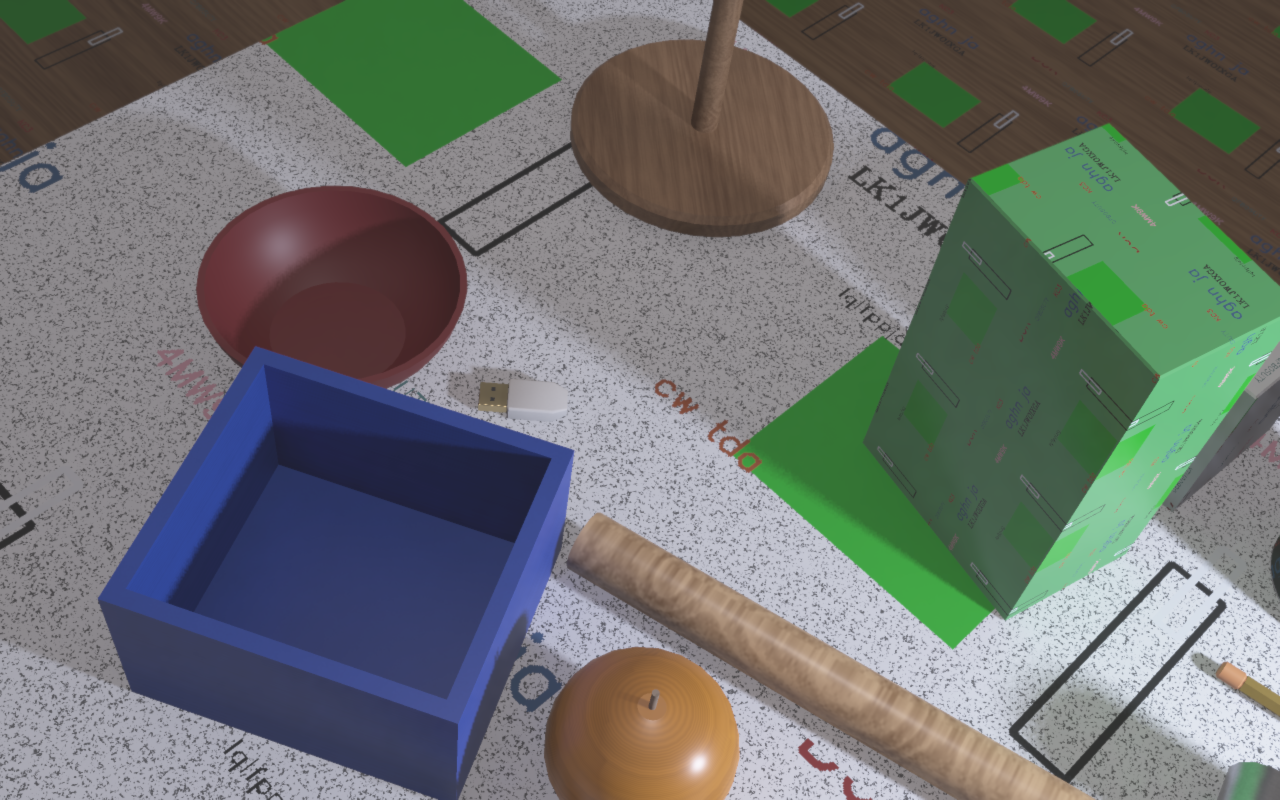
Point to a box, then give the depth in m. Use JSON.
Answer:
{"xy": [1067, 364], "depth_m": 0.500}

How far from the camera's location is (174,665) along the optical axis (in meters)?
0.502

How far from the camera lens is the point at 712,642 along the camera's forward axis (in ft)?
1.811

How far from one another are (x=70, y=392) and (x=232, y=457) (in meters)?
0.109

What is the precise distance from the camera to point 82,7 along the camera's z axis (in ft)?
6.432

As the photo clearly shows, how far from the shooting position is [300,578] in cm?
56.4

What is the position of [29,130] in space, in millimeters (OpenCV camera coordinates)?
(-744, -328, 1820)

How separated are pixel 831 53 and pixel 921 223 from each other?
1417mm

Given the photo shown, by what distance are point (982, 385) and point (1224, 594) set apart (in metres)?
0.156

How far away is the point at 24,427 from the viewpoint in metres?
0.594

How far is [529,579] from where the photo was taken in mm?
525

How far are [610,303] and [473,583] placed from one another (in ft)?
0.512

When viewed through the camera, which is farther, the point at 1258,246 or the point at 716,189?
the point at 1258,246

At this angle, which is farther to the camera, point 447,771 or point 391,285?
point 391,285

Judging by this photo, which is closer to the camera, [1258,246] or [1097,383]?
[1097,383]

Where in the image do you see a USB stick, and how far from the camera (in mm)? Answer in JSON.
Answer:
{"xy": [524, 399], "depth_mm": 620}

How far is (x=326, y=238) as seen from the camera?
0.647m

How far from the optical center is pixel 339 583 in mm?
565

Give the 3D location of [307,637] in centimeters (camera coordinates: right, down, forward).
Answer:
(-12.2, 8.7, 55.0)
